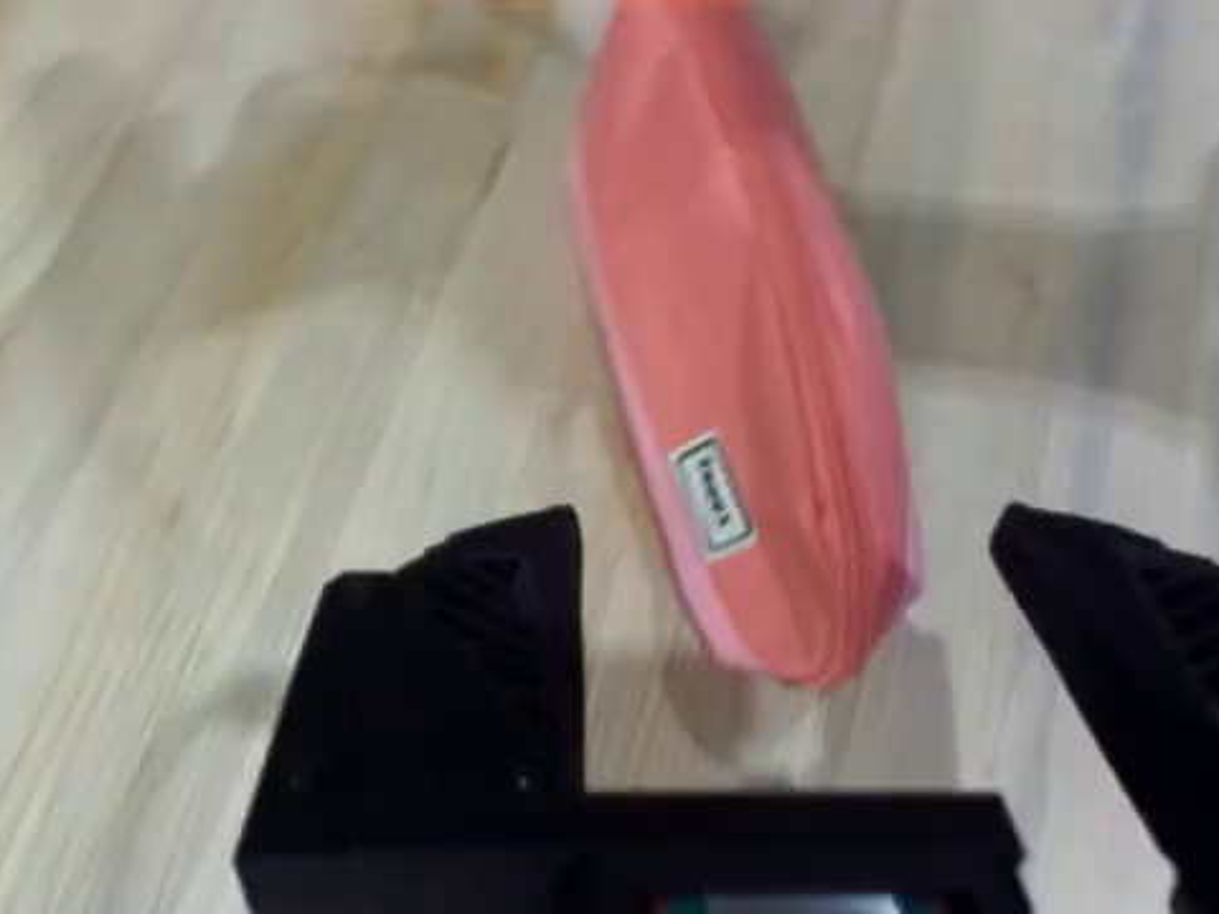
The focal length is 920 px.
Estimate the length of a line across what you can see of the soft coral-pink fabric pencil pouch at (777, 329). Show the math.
Actual size: about 8.8 cm
Endpoints: (614, 373), (872, 304)
Size in the image = sqrt((872 - 614)^2 + (373 - 304)^2) = 267 px
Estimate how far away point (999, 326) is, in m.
0.35
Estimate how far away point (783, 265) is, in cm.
26.3
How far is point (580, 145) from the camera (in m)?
0.32
